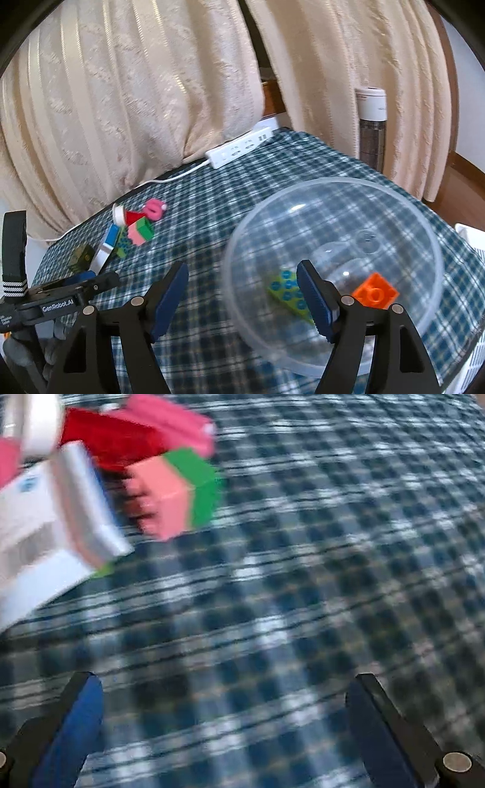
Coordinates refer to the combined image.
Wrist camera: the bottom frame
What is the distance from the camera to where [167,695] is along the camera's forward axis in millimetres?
168

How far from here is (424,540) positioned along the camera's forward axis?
249 mm

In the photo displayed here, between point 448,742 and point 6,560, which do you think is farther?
point 448,742

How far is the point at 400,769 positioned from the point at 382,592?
153 millimetres

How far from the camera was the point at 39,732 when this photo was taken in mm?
79

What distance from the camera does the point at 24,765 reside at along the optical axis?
0.069 metres

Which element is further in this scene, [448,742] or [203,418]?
[203,418]

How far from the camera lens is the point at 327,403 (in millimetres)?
332

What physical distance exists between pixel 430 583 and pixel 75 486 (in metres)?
0.201

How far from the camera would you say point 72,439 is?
22.2 cm

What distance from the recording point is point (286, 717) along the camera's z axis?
172mm

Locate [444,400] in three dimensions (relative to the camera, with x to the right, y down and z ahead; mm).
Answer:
(236, -215, 397)

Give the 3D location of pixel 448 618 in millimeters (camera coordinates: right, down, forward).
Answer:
(119, 17, 217)

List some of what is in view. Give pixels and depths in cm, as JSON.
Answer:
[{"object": "red block", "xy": [114, 440], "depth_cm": 22.1}, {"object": "white cap", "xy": [34, 420], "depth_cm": 19.7}, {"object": "white box", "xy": [7, 550], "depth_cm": 14.8}]

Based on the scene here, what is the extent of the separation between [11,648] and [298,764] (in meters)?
0.136

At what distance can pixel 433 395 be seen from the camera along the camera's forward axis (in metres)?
0.401

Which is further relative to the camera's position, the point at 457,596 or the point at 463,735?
the point at 457,596

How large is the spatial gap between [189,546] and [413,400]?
0.318m
